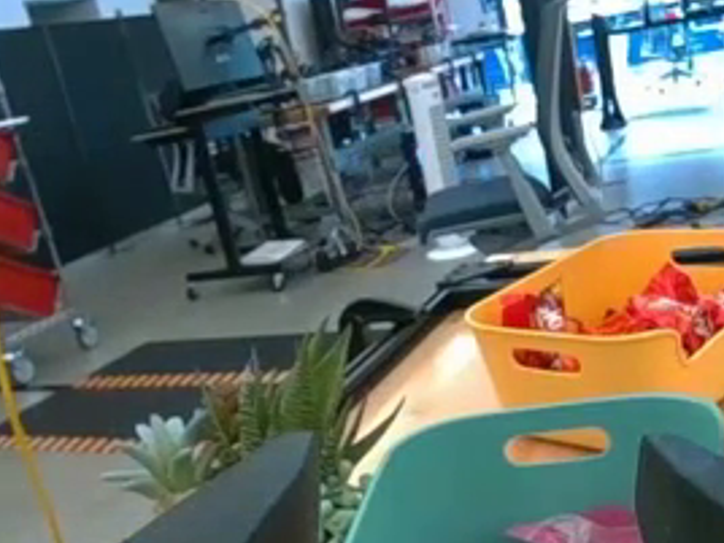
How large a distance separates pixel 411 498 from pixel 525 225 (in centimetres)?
299.5

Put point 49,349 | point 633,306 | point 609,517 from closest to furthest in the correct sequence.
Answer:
point 609,517 → point 633,306 → point 49,349

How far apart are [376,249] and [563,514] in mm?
4070

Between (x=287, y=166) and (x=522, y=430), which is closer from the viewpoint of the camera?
(x=522, y=430)

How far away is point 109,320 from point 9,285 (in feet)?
2.84

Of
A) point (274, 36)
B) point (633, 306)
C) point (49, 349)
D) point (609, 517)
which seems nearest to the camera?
point (609, 517)

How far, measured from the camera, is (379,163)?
468.7cm

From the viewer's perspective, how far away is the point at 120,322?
434.1cm

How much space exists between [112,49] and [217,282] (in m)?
1.55

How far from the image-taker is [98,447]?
289.2 centimetres

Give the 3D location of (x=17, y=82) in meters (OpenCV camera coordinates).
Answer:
(-1.747, -0.959, 4.620)

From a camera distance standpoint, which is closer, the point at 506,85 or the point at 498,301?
the point at 498,301

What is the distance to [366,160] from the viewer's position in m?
4.67

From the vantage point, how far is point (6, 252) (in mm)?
3633

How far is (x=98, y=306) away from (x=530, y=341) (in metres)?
4.50

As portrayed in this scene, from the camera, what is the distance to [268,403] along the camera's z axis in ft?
1.34

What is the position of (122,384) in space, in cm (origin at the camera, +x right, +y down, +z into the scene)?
(-91.9, 44.2, 343.5)

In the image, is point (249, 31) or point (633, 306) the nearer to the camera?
point (633, 306)

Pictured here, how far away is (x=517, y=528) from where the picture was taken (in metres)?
0.39

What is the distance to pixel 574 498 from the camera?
0.40m

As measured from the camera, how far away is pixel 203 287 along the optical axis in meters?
4.64

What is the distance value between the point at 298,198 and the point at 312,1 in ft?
3.45

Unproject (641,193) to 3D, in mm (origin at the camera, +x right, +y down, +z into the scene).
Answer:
(1053, -294, 3246)
